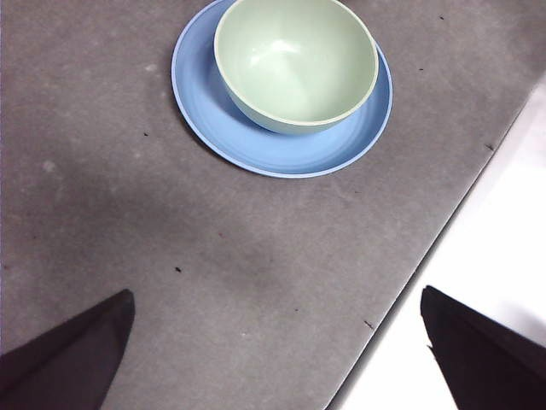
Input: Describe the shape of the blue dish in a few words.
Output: round and shallow
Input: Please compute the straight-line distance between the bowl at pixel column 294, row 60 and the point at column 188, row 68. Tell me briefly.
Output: About 102 mm, straight-line.
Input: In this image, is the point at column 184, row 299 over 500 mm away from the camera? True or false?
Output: False.
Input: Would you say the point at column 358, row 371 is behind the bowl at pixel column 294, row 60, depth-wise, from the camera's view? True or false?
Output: False.
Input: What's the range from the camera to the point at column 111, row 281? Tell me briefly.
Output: 295 mm.
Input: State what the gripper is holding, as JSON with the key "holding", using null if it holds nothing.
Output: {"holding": null}
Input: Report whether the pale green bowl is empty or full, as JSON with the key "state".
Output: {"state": "empty"}
